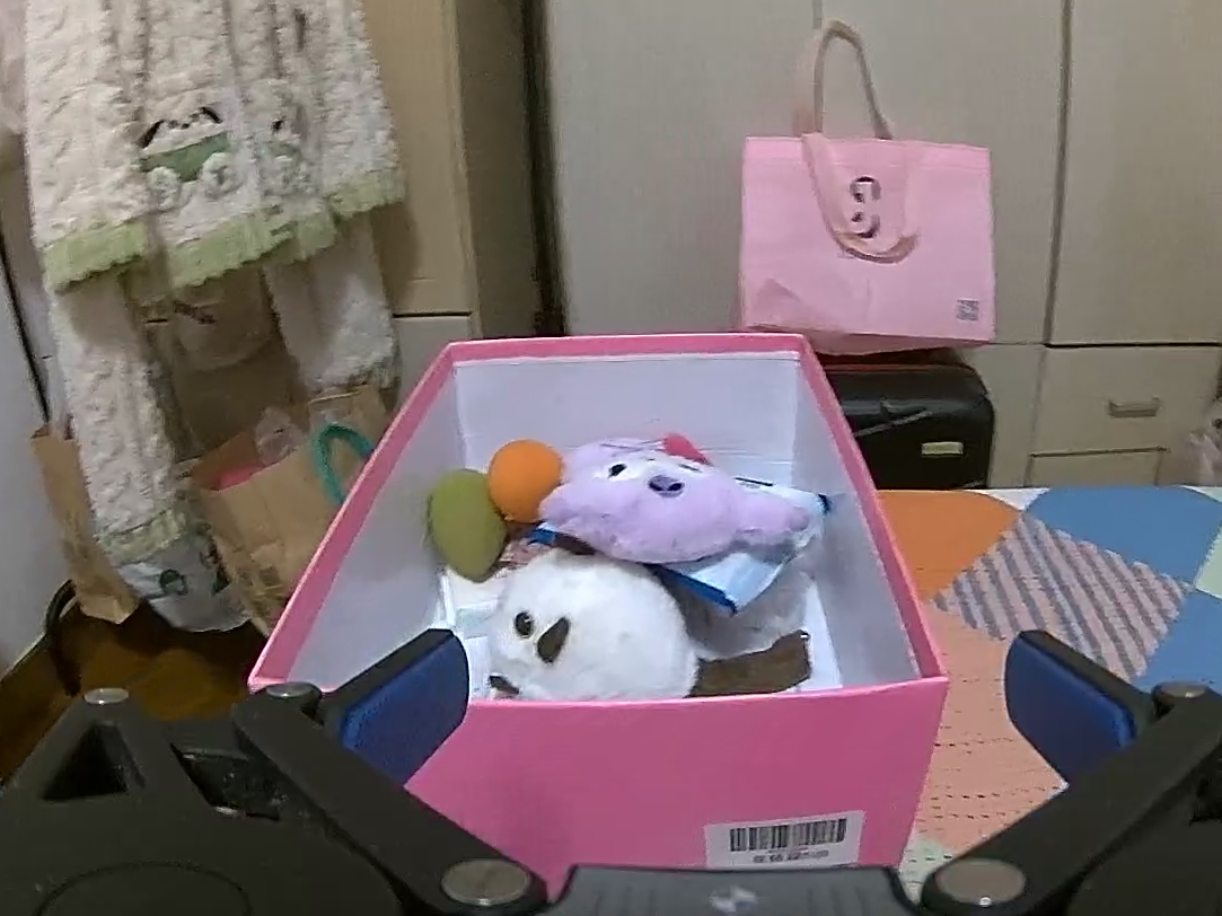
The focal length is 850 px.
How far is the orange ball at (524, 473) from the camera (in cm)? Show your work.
Physical size ≈ 3.8 cm
Edge pixels: (501, 511), (543, 444)
Size in pixels = √((543 − 501)² + (511 − 444)²) = 79 px
Distance from the camera = focal length × physical size / size in pixels = 850 × 3.8 / 79 = 40.9 cm
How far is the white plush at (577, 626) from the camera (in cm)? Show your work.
Physical size ≈ 7.9 cm
Edge pixels: (491, 626), (685, 626)
Size in pixels = 685 − 491 = 194 px
Distance from the camera = focal length × physical size / size in pixels = 850 × 7.9 / 194 = 34.6 cm
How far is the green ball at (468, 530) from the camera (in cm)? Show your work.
Physical size ≈ 5.5 cm
Edge pixels: (444, 475), (488, 576)
Size in pixels = √((488 − 444)² + (576 − 475)²) = 110 px
Distance from the camera = focal length × physical size / size in pixels = 850 × 5.5 / 110 = 42.5 cm
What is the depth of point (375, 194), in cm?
102.1
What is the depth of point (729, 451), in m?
0.491
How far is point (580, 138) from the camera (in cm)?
104.7
